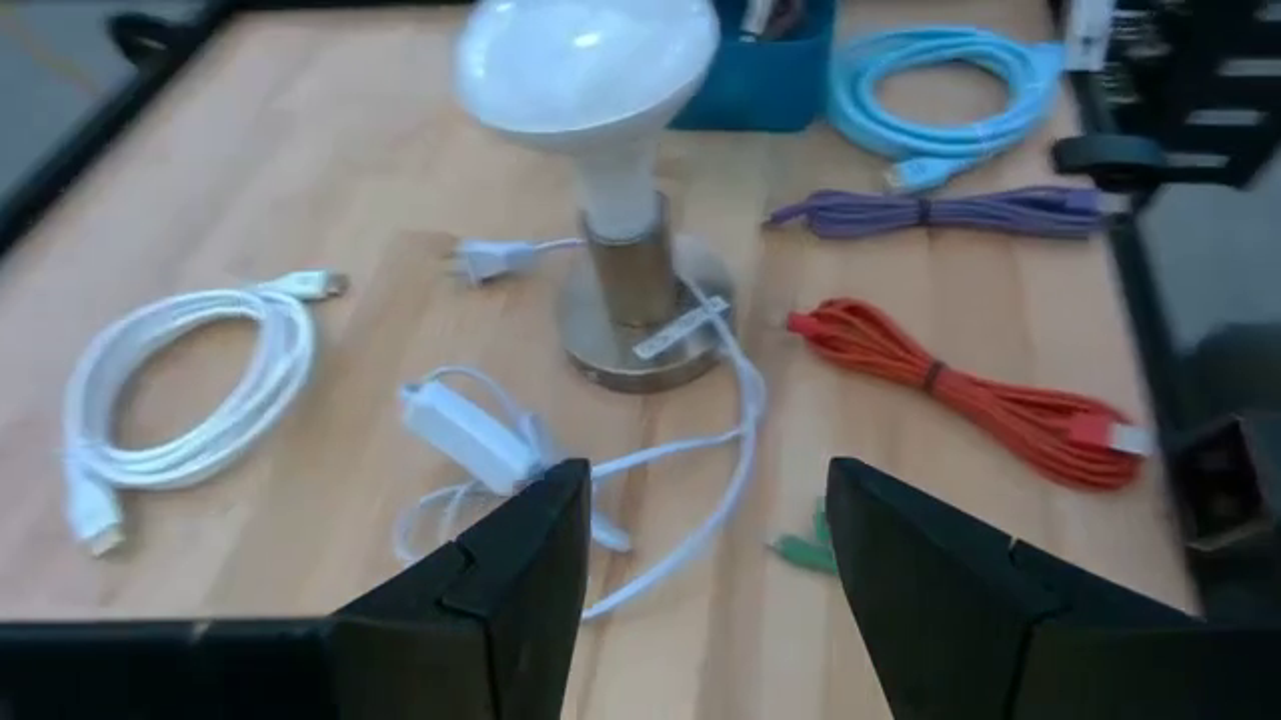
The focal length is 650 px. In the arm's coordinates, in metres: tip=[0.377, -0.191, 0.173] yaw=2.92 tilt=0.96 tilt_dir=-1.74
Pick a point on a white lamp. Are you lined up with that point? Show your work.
White lamp: at (599, 121)
Going straight down, the gripper lands at: (705, 671)
Offset right in the image ≈ -0.026 m
Offset up in the image ≈ 0.135 m
Image right, in the arm's axes = (cos(yaw), sin(yaw)) = (cos(2.92), sin(2.92)) = (-0.976, 0.220)
Image up, in the arm's axes = (-sin(yaw), cos(yaw)) = (-0.220, -0.976)
Move = offset right × image right + offset up × image up = -0.026 × (-0.976, 0.220) + 0.135 × (-0.220, -0.976) = (-0.004, -0.137) m
New position = tip + move = (0.377, -0.191) + (-0.004, -0.137) = (0.373, -0.328) m
Length of the move = √((-0.004)² + (-0.137)²) = 0.137 m
Lined up (within 0.02 m)? 0.137 ≥ 0.02, so no
